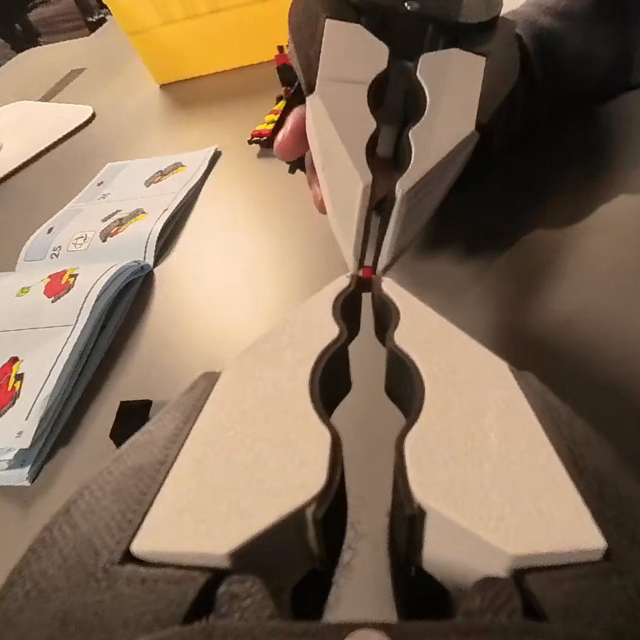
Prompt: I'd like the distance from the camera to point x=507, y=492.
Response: Close to 69 mm.

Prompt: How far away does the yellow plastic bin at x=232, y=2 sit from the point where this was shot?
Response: Roughly 451 mm.

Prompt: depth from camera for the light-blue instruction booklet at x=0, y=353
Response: 267 mm or so.

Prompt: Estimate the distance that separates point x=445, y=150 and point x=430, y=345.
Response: 88 mm or so.

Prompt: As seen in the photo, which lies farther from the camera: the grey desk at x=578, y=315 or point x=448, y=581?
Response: It's the grey desk at x=578, y=315.

